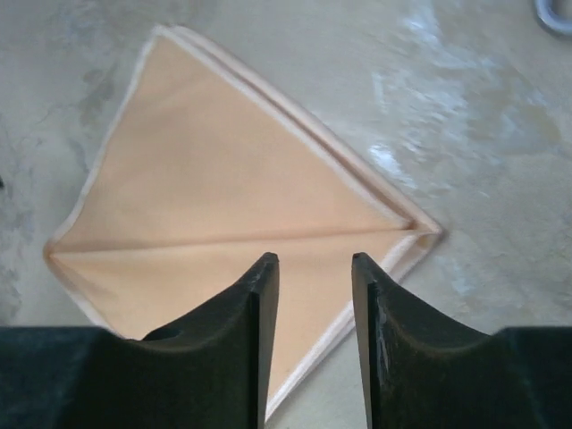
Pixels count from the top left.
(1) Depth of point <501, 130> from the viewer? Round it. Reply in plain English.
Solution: From the look of it, point <501, 130> is 0.18 meters from the camera.
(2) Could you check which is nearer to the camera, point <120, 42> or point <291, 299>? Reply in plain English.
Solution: Of point <120, 42> and point <291, 299>, the one in front from the camera's view is point <291, 299>.
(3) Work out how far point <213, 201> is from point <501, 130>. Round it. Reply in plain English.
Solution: The estimated distance from point <501, 130> to point <213, 201> is 0.19 meters.
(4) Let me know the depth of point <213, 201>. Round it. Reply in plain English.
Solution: Point <213, 201> sits 0.29 meters from the camera.
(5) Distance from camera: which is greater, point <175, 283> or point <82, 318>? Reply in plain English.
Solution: Comparing point <82, 318> and point <175, 283>, the more distant object is point <82, 318>.
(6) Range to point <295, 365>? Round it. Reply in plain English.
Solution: From where the picture was taken, point <295, 365> is about 0.25 meters away.
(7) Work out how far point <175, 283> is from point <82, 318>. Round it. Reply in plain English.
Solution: A straight line from point <175, 283> to point <82, 318> would be 0.14 meters long.
